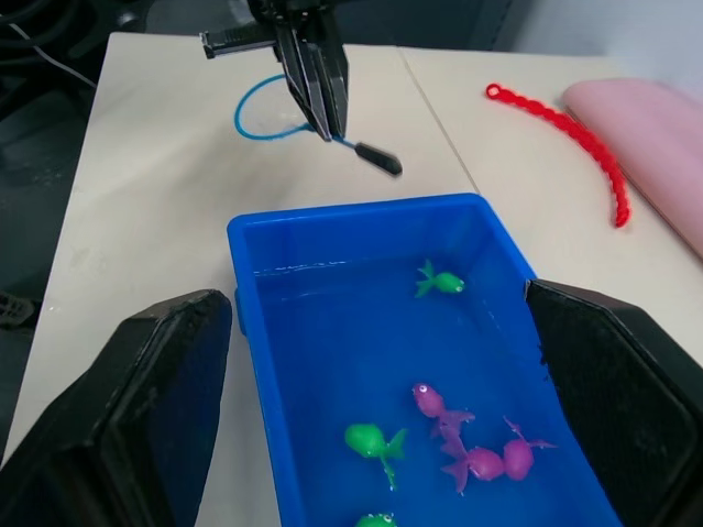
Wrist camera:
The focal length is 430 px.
Q1. Camera distance of pixel (574, 174)?
A1. 502 millimeters

Q2. Camera distance of pixel (153, 341)?
A2. 67 millimeters

Q3. Camera distance of pixel (449, 230)?
A3. 342 millimeters

Q4. Camera distance of pixel (98, 90)?
A4. 465 millimeters

Q5. Camera distance of pixel (271, 166)?
A5. 419 millimeters

Q6. Camera distance of pixel (591, 423)?
A6. 75 millimeters

Q7. Camera distance of pixel (607, 112)?
A7. 536 millimeters

